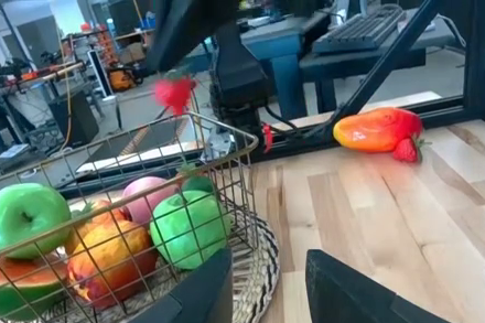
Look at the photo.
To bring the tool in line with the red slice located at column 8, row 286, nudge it left.
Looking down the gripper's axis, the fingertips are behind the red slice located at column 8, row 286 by 6.3 inches.
